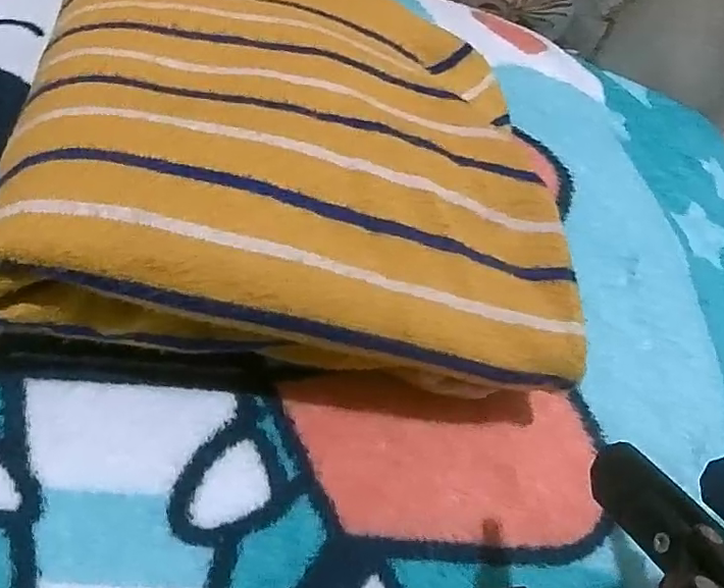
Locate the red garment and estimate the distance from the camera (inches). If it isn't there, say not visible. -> not visible
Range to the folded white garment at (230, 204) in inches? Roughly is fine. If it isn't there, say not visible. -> not visible
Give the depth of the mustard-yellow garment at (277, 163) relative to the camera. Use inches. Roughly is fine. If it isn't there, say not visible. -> 8
